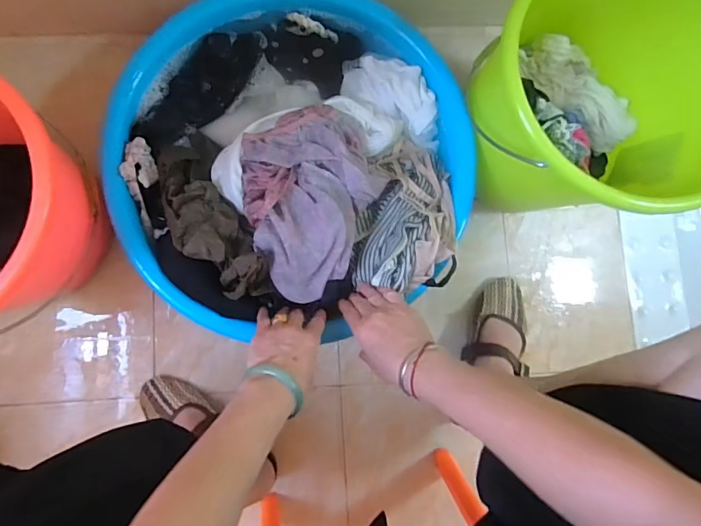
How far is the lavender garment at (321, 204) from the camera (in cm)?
57.7
